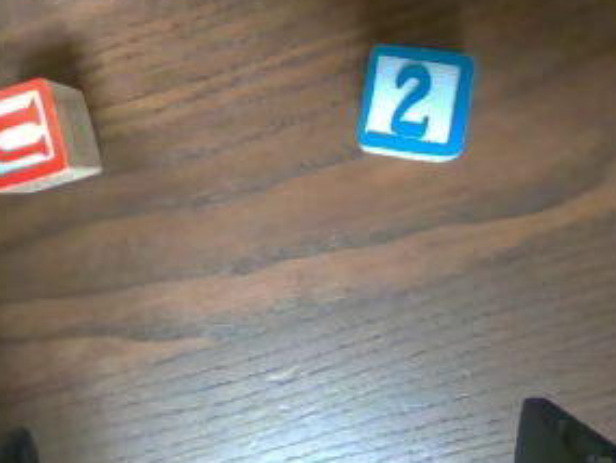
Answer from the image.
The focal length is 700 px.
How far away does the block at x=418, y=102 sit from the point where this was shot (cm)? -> 20.2 cm.
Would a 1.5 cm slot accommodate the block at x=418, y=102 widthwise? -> No.
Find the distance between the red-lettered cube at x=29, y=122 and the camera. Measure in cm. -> 22.0 cm.
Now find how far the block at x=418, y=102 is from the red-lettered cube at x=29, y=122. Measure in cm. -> 11.9 cm.
